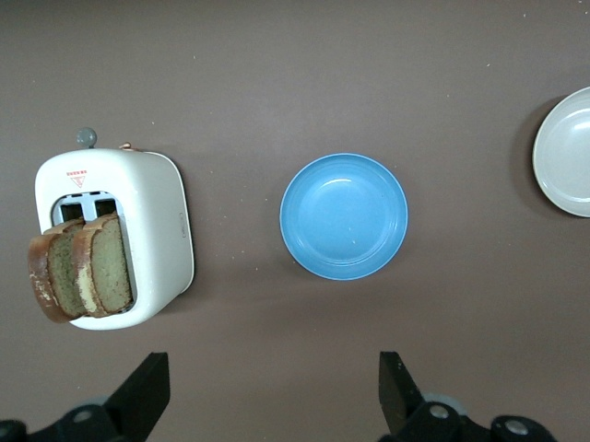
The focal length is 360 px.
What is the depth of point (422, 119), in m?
0.557
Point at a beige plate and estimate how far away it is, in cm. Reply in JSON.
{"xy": [567, 152], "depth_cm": 54.5}
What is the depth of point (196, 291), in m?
0.598
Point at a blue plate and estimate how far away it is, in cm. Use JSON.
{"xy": [343, 216], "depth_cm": 57.0}
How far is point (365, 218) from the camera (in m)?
0.569
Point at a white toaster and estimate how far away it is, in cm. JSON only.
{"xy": [158, 212], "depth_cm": 46.1}
